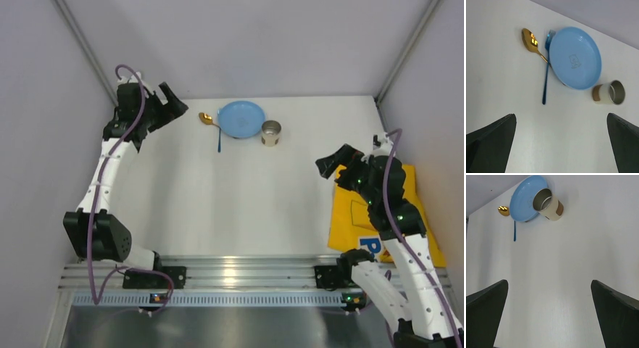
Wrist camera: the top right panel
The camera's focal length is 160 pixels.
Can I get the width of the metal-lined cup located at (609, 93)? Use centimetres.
6.6 centimetres
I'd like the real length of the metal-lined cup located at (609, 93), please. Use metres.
0.104 metres
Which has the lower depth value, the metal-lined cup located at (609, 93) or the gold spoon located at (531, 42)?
the gold spoon
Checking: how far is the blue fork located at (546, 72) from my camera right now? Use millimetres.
458 millimetres
